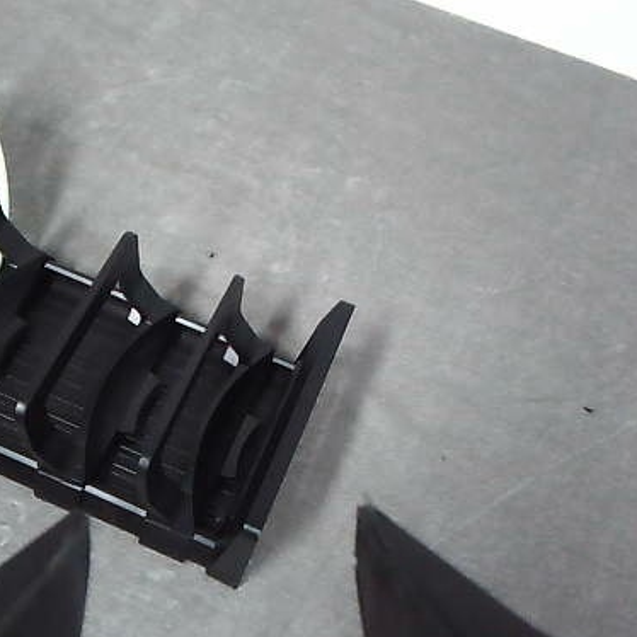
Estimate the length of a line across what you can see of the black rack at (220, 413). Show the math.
Actual size ≈ 12.7 cm
Opposite edges: (32, 487), (136, 237)
Size in the image = √((136 − 32)² + (487 − 237)²) = 271 px
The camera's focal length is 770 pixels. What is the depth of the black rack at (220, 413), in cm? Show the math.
Distance = focal length × actual size ÷ size in the image = 770 × 12.7 ÷ 271 = 36.1 cm
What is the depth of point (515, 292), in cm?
45.3
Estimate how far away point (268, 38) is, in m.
0.55
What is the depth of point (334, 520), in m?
0.37
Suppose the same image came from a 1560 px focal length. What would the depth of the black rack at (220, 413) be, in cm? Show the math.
Distance = focal length × actual size ÷ size in the image = 1560 × 12.7 ÷ 271 = 73.1 cm
